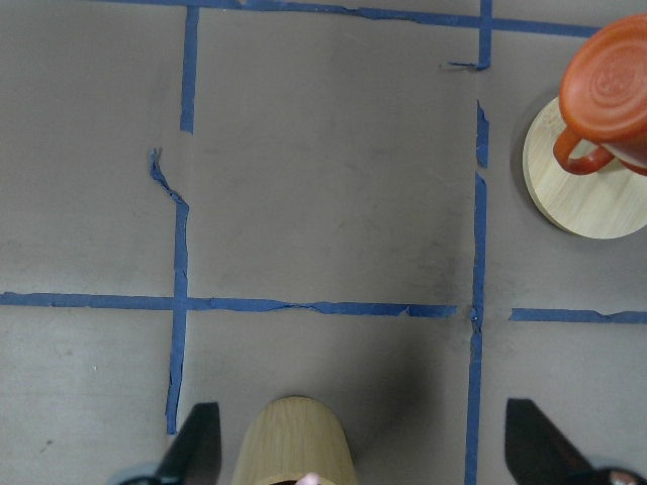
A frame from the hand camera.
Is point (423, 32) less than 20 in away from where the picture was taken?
yes
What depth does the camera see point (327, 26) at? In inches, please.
14.7
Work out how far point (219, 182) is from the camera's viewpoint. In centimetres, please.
36.5
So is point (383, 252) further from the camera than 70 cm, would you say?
no
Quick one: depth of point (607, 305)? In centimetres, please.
38.8
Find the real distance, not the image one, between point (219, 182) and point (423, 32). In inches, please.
8.0
